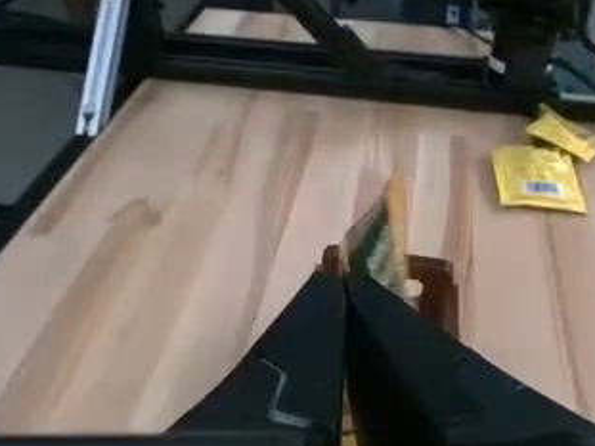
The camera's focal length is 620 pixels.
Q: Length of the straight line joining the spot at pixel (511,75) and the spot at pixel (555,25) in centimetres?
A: 6
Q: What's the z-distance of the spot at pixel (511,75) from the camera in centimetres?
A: 56
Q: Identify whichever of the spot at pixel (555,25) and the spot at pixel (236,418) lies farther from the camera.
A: spot at pixel (555,25)
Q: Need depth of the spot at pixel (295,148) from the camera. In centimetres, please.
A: 53
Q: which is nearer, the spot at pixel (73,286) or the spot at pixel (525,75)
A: spot at pixel (73,286)
